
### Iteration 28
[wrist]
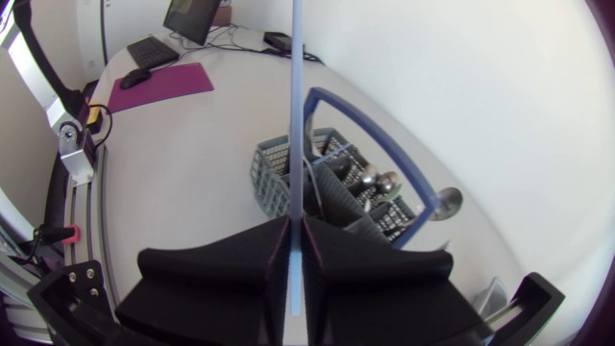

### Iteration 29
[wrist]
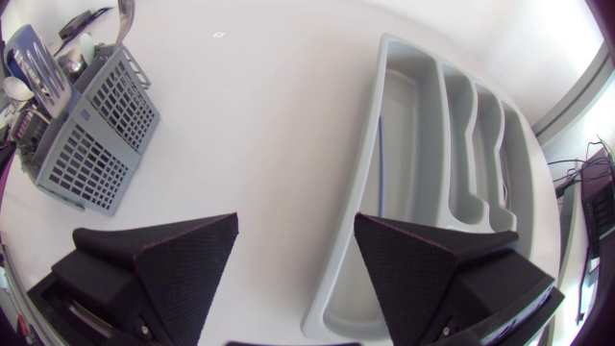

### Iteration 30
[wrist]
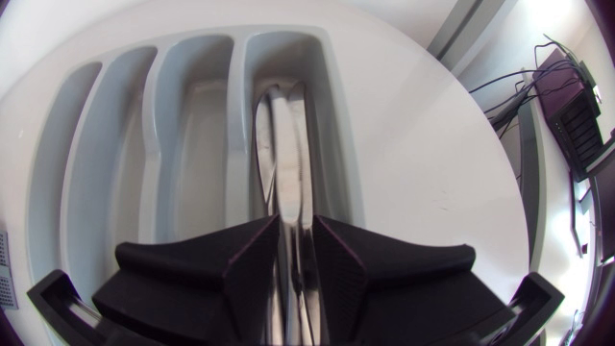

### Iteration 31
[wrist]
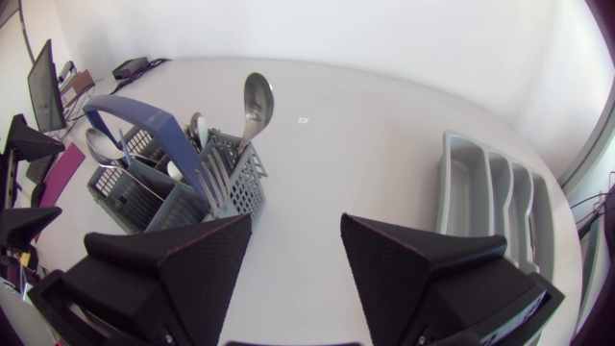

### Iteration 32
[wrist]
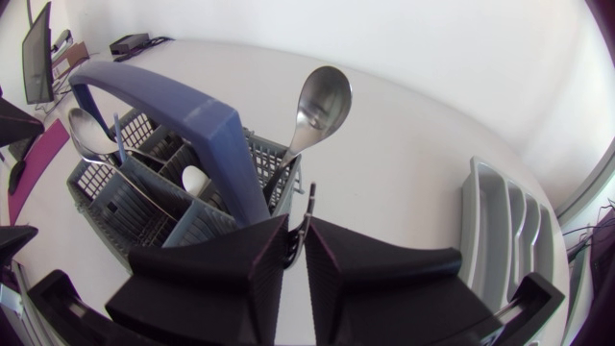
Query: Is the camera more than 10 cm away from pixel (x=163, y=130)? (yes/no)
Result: yes
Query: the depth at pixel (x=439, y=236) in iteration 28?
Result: 40.9 cm
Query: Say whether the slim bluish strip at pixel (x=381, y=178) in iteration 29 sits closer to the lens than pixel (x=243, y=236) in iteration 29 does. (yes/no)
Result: no
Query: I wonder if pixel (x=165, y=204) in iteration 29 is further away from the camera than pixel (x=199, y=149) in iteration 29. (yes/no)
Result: no
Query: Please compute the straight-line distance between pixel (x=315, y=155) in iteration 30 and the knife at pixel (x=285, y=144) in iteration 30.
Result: 2.4 cm
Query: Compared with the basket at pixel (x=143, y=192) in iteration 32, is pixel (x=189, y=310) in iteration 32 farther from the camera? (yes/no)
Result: no
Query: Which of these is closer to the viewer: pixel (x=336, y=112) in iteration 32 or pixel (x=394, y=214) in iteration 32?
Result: pixel (x=336, y=112) in iteration 32
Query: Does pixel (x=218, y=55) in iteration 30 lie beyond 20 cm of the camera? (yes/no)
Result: no
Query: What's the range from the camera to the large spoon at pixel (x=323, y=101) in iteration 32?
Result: 15.0 cm
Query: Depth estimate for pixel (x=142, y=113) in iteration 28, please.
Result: 46.2 cm
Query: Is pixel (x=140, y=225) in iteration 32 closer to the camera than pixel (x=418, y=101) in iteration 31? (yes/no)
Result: yes
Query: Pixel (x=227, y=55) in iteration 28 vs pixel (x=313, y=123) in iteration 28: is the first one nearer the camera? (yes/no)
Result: no
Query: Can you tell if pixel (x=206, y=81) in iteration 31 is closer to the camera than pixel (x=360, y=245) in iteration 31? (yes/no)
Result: no
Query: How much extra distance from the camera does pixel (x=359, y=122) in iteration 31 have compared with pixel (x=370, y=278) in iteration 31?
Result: 33.8 cm
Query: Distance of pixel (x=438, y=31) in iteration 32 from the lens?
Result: 37.9 cm
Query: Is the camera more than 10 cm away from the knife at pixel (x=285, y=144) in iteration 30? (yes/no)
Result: yes
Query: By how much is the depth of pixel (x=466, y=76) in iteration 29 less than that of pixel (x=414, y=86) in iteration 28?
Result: 42.0 cm
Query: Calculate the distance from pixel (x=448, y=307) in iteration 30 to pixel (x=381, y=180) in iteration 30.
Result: 14.4 cm
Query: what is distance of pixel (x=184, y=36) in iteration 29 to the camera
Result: 32.0 cm
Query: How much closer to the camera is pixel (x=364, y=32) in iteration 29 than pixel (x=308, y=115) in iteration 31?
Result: 9.1 cm
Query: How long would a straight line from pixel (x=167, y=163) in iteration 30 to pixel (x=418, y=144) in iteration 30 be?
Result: 22.1 cm
